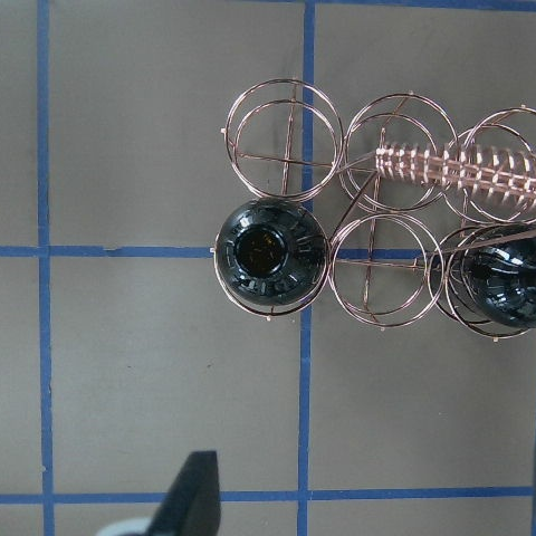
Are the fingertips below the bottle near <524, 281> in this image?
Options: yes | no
yes
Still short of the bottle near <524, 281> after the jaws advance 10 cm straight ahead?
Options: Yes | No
Yes
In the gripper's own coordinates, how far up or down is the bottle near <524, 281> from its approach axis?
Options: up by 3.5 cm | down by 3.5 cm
up by 3.5 cm
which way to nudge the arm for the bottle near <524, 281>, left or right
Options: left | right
right
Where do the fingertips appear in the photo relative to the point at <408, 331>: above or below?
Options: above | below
below
